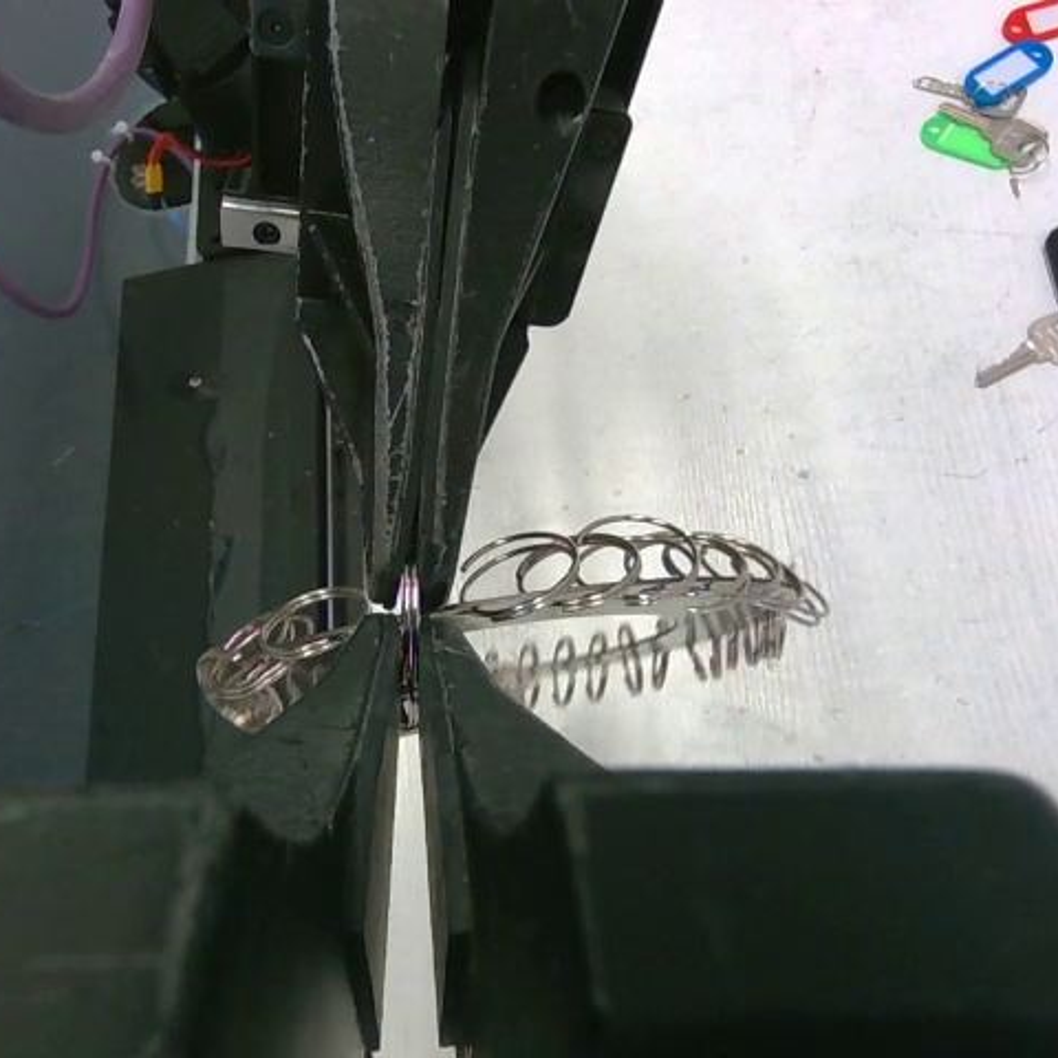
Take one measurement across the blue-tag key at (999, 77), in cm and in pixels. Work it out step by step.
Real span ≈ 4.8 cm
Edge pixels: (970, 97), (1047, 47)
Span in the image = √((1047 - 970)² + (97 - 47)²) = 92 px
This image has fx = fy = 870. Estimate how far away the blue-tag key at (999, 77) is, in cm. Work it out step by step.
Depth = focal length × real span / span in the image = 870 × 4.8 / 92 = 45.4 cm
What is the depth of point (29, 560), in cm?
52.0
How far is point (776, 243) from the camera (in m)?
0.455
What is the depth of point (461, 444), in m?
0.137
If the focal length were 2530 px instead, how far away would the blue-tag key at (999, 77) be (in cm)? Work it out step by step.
Depth = focal length × real span / span in the image = 2530 × 4.8 / 92 = 132.0 cm
